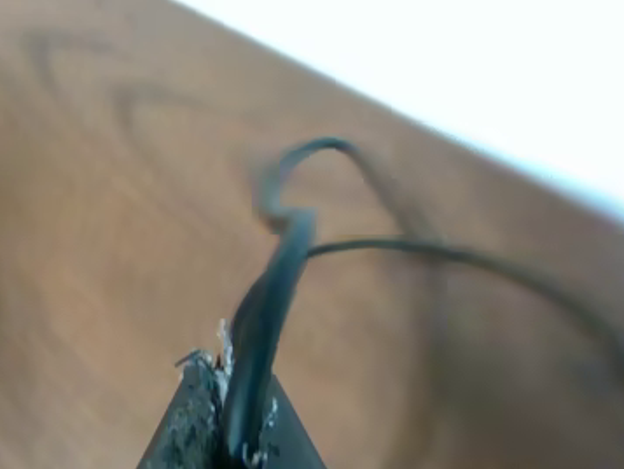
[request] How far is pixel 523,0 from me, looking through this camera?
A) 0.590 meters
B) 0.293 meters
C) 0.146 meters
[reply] B)
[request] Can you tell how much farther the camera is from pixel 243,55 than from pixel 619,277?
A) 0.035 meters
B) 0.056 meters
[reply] B)
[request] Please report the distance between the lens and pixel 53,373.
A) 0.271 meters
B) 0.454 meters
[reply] A)
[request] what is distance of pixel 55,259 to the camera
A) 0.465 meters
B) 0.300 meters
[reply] B)
